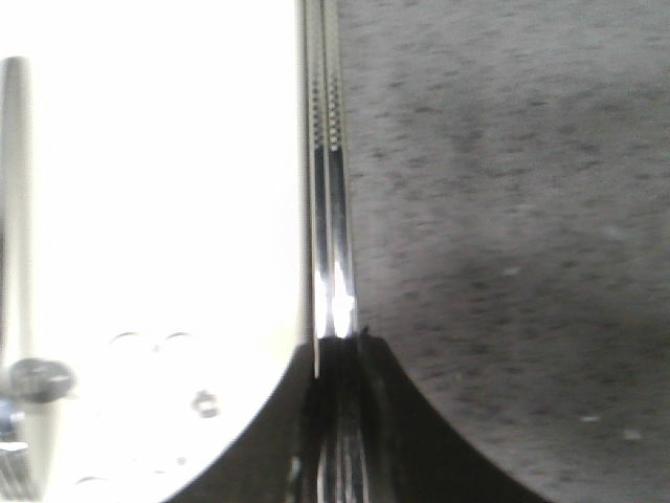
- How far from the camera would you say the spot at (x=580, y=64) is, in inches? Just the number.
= 7.4
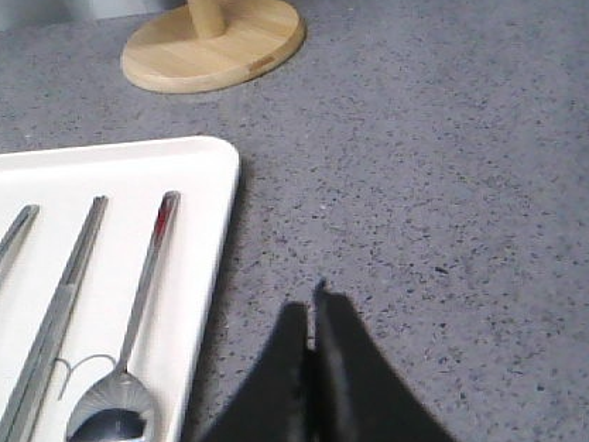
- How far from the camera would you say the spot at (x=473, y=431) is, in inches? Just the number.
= 10.8
